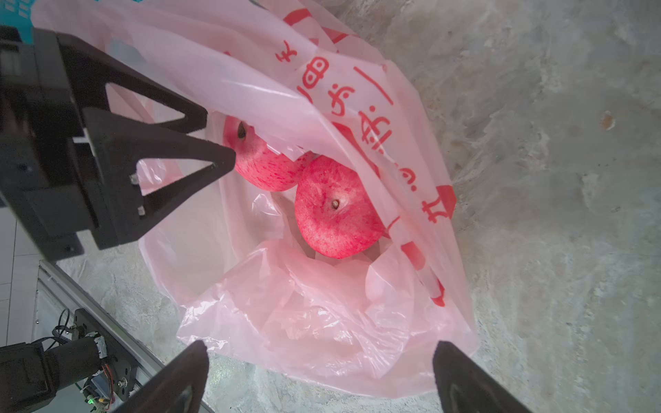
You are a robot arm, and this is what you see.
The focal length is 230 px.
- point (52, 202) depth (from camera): 11 centimeters
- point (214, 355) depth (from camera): 31 centimeters
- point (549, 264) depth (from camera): 17 centimeters
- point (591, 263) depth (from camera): 16 centimeters
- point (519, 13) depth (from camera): 18 centimeters
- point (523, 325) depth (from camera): 17 centimeters
